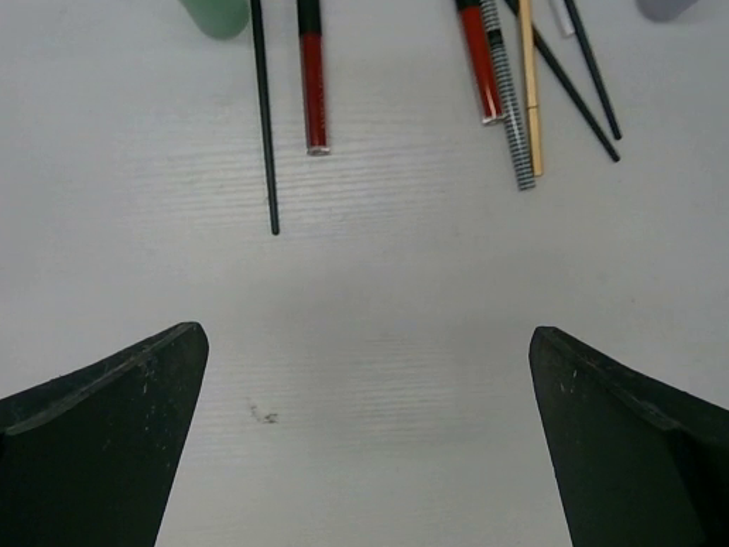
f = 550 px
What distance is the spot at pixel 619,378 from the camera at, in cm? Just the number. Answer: 10.0
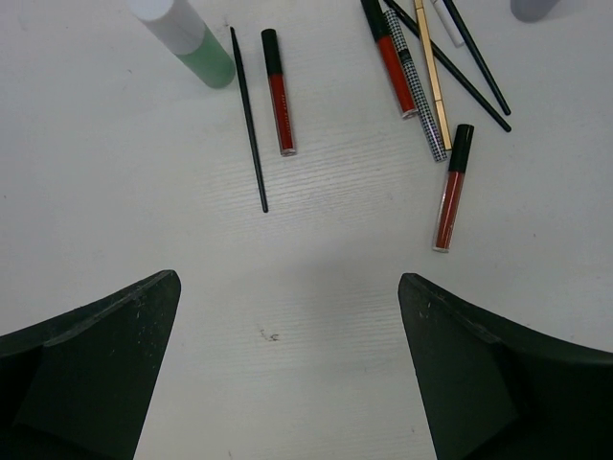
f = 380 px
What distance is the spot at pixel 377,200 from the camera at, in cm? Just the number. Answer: 31.2
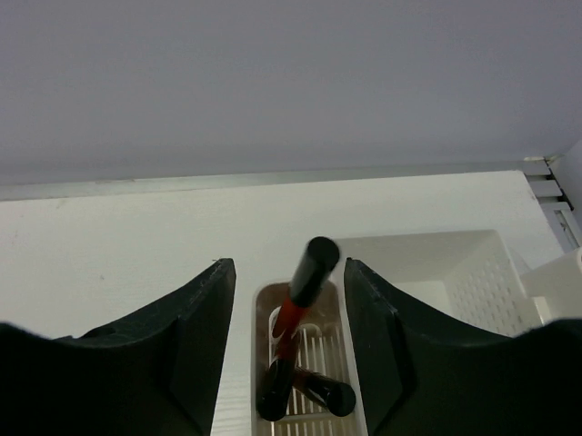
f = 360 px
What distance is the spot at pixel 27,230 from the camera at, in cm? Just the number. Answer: 34.4
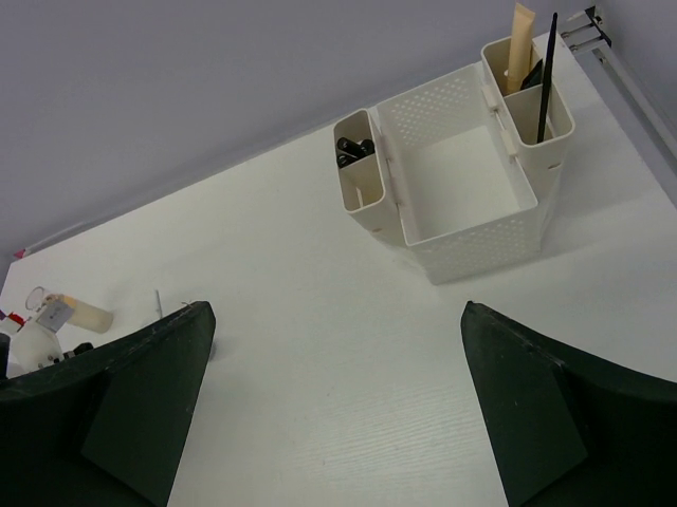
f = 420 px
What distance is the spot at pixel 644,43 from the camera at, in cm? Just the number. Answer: 48.6
